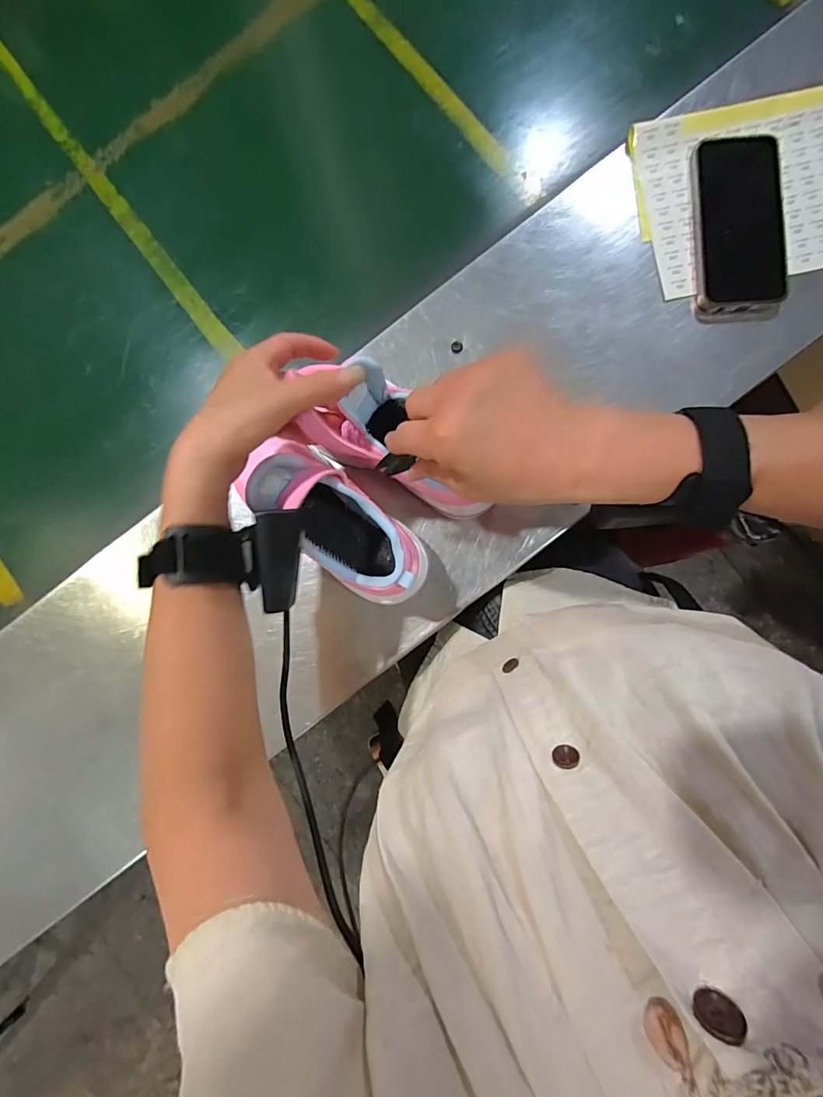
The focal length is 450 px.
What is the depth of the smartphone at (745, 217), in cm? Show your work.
Edge pixels: (735, 137), (740, 320)
True size across the view: about 17.2 cm
Size in the image = sqrt((740 - 735)^2 + (320 - 137)^2) = 183 px
Distance = focal length * true size / size in the image = 450 * 17.2 / 183 = 42.3 cm
